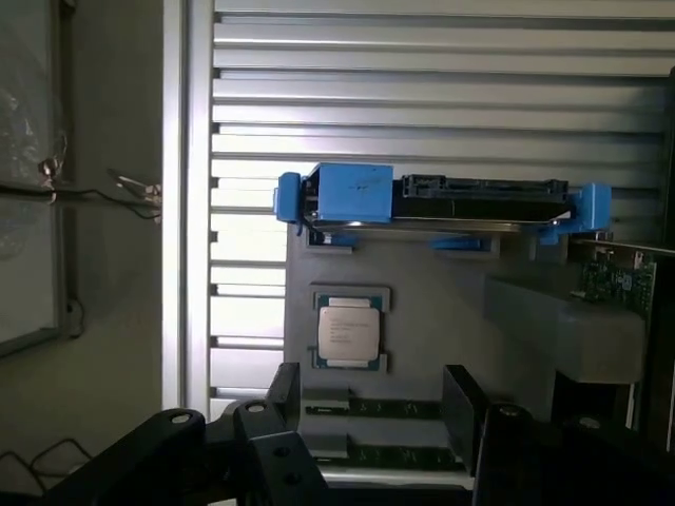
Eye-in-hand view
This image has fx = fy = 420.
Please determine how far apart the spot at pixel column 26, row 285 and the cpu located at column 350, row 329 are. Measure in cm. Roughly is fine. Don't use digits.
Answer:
One hundred eight centimetres.
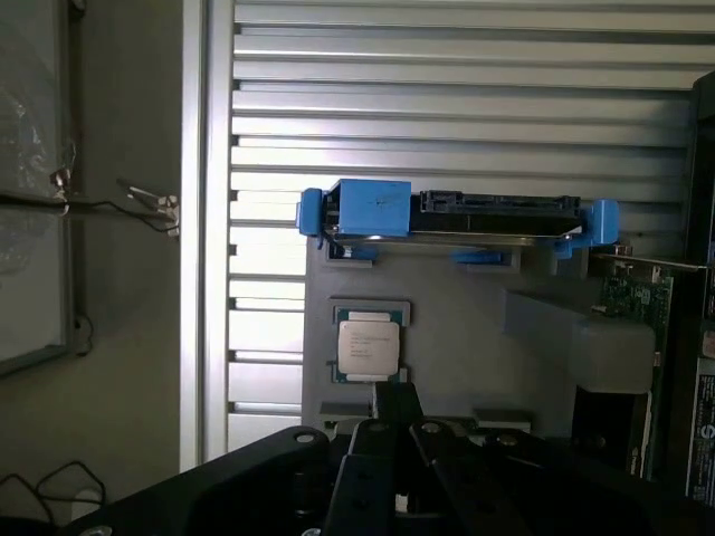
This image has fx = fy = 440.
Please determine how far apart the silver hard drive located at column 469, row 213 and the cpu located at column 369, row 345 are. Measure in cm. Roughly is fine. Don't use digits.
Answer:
Sixteen centimetres.
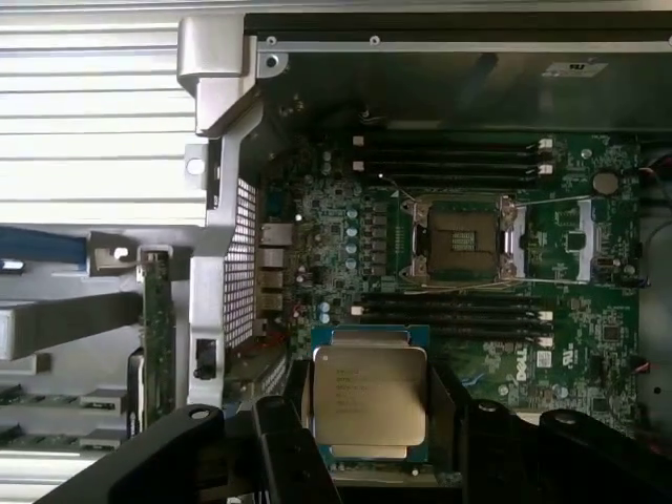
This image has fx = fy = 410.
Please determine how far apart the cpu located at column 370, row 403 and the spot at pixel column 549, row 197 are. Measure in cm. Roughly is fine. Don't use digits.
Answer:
Twenty-eight centimetres.
